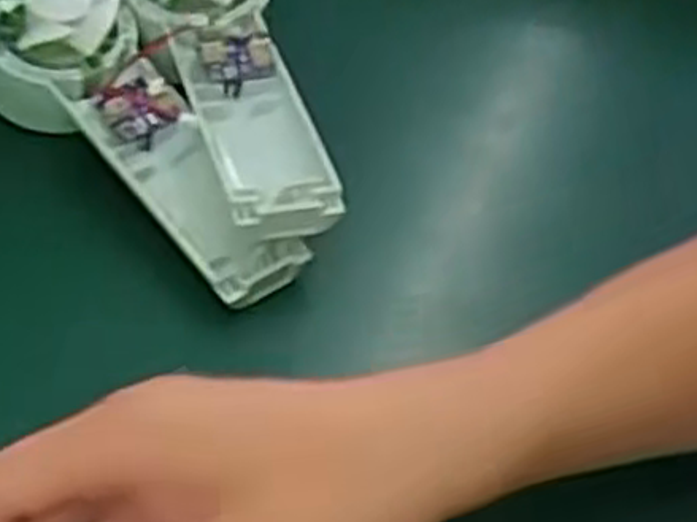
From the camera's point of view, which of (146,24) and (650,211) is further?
(650,211)

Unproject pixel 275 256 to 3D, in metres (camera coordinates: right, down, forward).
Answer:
(-0.027, -0.002, 0.416)

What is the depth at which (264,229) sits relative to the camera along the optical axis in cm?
40.6

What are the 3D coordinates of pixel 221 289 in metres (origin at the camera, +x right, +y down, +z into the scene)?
(-0.046, 0.010, 0.409)

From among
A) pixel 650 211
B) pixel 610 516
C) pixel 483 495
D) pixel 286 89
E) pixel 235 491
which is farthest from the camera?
pixel 650 211

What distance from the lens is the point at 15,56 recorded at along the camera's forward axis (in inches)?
17.55

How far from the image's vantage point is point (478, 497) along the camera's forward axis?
0.31 meters

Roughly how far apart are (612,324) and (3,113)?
26.7 centimetres

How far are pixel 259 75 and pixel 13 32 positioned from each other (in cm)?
10.1

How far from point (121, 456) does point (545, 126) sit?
0.57 metres

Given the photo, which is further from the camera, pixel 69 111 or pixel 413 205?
pixel 413 205

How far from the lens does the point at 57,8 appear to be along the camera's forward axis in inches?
17.44

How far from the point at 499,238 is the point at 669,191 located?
13.8cm

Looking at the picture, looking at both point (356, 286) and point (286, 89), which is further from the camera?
point (356, 286)

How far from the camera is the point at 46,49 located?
44.3 centimetres

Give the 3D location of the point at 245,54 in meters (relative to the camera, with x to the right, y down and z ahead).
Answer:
(-0.043, -0.085, 0.470)

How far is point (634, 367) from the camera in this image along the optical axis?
0.33 meters

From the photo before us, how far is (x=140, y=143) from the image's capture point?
1.454 feet

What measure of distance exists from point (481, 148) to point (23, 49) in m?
0.41

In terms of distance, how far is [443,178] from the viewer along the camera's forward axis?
2.578 feet

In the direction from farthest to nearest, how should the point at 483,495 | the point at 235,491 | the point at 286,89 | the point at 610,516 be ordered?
the point at 286,89 → the point at 610,516 → the point at 483,495 → the point at 235,491

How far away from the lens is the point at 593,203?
34.68 inches

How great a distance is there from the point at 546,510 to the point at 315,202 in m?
0.13
